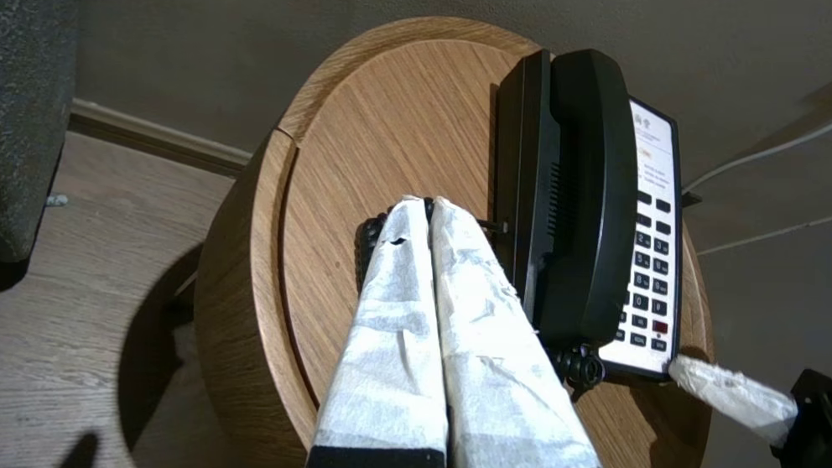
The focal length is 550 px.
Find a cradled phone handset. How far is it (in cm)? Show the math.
Location: (578, 175)
Endpoints: (586, 50), (586, 388)
Size in pixels = 388 − 50 = 338 px
Real size ≈ 22.3 cm
Depth = focal length × real size / size in pixels = 550 × 22.3 / 338 = 36.3 cm
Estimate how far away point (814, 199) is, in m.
0.843
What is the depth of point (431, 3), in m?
0.551
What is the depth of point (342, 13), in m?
0.578
